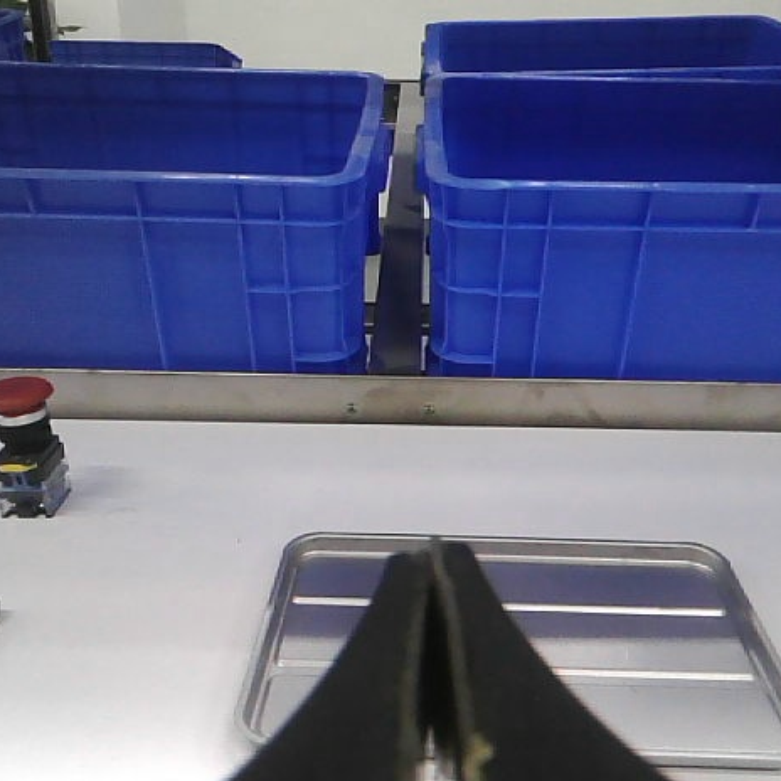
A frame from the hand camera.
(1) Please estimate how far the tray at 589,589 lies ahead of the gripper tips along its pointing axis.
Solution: about 25.5 centimeters
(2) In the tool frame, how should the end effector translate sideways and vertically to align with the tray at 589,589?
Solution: 8.5 centimeters right; 17.2 centimeters down
